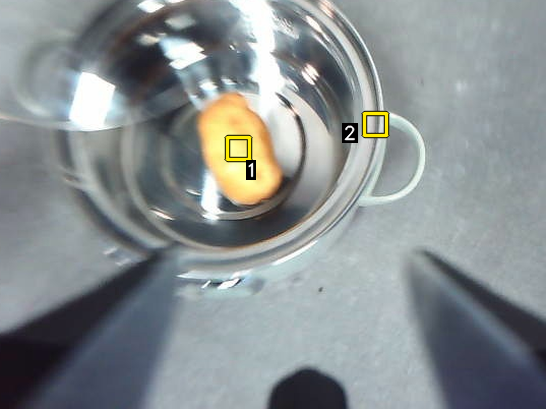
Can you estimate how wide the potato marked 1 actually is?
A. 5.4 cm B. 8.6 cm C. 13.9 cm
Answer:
A.
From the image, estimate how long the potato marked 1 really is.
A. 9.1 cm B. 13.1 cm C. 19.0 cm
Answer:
A.
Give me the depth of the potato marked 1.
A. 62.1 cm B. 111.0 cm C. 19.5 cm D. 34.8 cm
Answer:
D.
